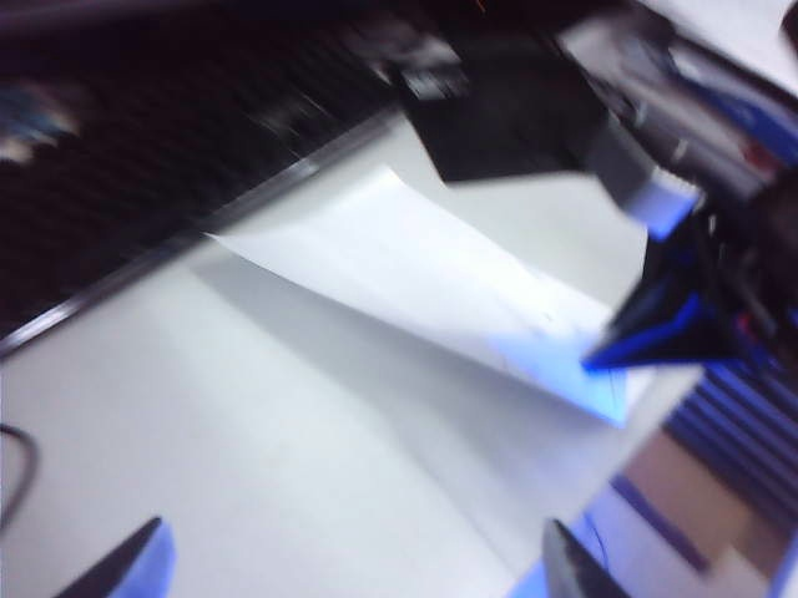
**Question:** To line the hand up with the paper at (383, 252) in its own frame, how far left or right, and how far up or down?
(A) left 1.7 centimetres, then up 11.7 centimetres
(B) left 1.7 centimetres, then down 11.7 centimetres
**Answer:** B

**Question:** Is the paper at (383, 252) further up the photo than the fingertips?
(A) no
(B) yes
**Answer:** B

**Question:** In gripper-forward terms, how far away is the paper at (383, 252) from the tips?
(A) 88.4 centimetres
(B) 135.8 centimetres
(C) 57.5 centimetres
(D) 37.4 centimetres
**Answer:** D

